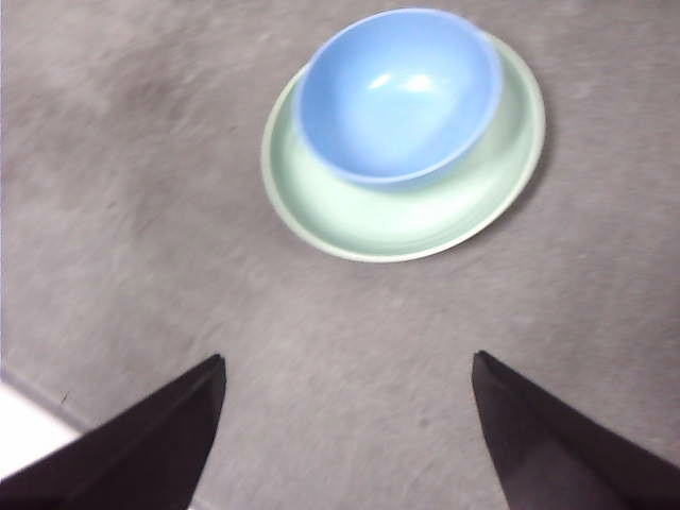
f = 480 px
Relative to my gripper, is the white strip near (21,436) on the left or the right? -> Left
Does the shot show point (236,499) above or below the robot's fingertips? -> Below
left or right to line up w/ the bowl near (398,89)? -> Right
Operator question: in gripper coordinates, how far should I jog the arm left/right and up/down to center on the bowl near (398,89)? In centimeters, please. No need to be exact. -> Right 4 centimeters and up 6 centimeters
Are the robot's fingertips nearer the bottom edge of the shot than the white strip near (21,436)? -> No
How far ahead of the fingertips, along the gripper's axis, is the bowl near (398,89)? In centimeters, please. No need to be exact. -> ~31 centimeters
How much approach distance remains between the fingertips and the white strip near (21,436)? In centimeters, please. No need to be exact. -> ~18 centimeters
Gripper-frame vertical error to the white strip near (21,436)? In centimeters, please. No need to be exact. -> Down 18 centimeters
